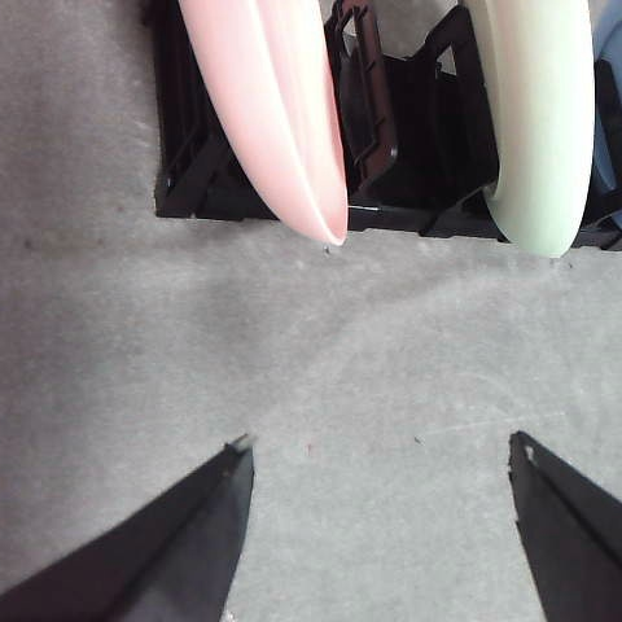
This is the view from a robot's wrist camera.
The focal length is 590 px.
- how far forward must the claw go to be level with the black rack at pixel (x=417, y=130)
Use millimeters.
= 281
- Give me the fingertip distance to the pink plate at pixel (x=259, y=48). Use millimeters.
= 118
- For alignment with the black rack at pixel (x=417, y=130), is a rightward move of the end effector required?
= Yes
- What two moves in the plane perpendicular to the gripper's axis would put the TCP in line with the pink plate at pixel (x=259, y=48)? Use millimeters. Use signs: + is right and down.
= [-36, -82]
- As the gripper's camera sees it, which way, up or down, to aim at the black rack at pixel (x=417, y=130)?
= up
